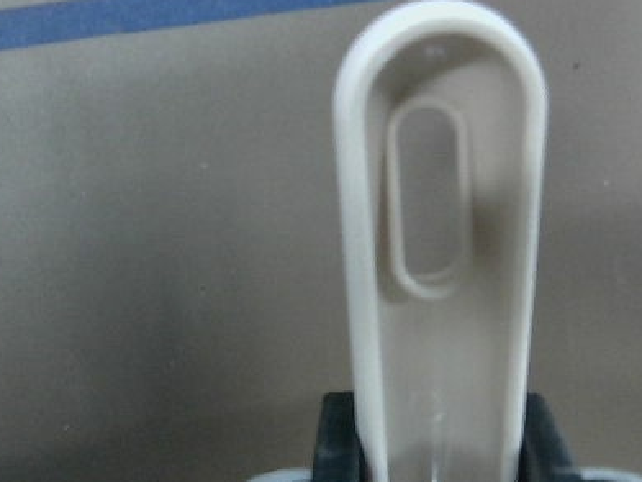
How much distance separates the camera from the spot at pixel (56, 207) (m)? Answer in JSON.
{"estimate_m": 0.208}
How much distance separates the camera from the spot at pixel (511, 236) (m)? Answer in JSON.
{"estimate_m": 0.126}
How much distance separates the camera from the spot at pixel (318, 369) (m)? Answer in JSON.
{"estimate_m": 0.212}
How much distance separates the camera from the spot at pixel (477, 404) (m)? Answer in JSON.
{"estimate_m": 0.144}
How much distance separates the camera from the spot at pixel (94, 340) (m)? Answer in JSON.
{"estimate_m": 0.212}
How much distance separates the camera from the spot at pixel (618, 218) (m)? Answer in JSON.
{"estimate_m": 0.204}
